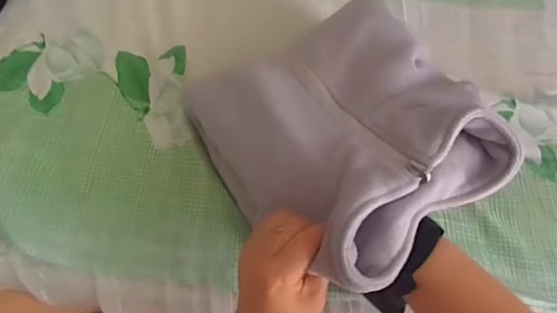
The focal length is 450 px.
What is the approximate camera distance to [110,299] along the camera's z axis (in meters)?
0.437

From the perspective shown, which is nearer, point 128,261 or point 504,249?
point 128,261

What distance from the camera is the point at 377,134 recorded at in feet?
1.287

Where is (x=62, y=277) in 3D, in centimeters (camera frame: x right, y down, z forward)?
(-21.0, 11.8, 42.9)

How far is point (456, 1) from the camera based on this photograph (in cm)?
63.3

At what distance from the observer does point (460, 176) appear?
39.4 cm

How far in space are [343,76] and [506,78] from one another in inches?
10.48

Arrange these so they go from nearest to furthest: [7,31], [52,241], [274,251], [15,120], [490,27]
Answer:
[274,251]
[52,241]
[15,120]
[7,31]
[490,27]

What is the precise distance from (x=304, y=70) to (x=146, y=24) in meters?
0.242

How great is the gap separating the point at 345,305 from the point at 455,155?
7.09 inches

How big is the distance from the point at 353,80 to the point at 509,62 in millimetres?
279

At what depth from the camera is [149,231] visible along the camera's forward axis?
0.451m

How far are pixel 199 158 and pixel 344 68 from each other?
18.2 centimetres

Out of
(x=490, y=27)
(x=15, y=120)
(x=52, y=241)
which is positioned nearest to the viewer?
(x=52, y=241)

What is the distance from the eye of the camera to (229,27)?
56.9cm

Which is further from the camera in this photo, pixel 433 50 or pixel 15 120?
pixel 433 50

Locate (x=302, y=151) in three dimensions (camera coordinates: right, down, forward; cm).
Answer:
(2.0, -0.5, 39.3)

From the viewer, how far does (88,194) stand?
0.457 metres

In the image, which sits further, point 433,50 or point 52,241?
point 433,50

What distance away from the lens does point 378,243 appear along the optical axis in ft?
1.125

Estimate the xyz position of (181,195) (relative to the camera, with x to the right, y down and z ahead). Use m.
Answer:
(-0.104, 0.040, 0.469)

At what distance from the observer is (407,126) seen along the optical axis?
382 millimetres

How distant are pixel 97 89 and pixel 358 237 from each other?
35.3cm
